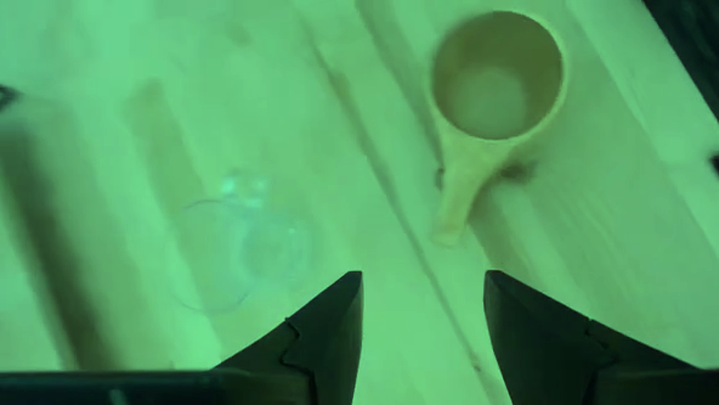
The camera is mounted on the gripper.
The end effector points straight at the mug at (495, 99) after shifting 70 millimetres to the right and 42 millimetres up.
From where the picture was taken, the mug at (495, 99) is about 296 millimetres away.
